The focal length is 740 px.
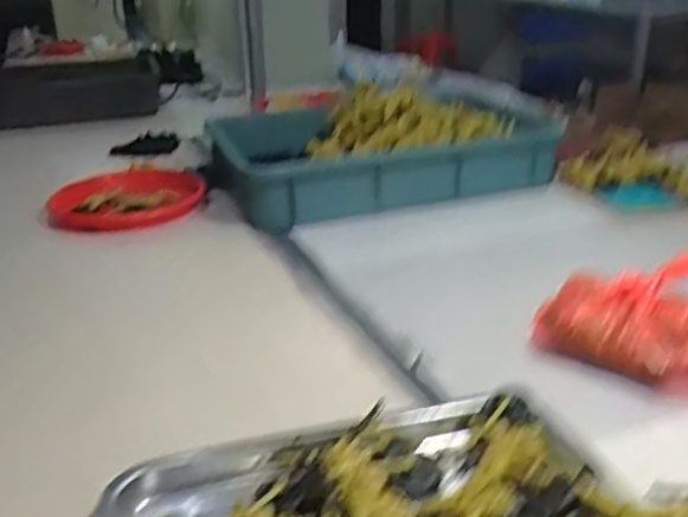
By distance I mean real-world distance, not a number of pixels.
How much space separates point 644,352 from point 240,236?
1.871ft

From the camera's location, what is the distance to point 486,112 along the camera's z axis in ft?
3.798

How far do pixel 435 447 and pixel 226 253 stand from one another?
1.727 feet

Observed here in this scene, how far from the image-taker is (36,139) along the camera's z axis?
1587mm

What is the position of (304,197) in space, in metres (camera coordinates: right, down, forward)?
(-0.056, -0.087, 1.061)

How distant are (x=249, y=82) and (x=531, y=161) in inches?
39.32

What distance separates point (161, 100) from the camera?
1.827 metres

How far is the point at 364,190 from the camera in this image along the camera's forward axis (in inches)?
42.43

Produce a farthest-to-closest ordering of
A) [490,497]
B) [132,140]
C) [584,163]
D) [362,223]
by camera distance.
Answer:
[132,140]
[584,163]
[362,223]
[490,497]

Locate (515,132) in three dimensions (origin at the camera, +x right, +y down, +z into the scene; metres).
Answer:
(0.272, -0.200, 1.189)

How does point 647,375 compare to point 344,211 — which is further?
point 344,211

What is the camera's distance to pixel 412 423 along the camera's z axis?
0.598 m

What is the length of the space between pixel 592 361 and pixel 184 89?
1454 millimetres

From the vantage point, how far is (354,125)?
4.211ft

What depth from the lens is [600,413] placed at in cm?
63.8

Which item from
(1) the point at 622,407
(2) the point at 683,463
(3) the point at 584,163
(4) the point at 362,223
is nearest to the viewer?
(2) the point at 683,463

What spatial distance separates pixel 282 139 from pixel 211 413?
0.507m

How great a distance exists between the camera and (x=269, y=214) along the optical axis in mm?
1063

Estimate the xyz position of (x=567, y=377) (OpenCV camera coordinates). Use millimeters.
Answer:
(202, 108, 680)

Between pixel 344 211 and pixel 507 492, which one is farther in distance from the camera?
pixel 344 211

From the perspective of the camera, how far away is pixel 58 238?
1.047 metres

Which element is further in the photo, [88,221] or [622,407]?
[88,221]

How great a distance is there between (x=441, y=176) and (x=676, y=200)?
353 millimetres
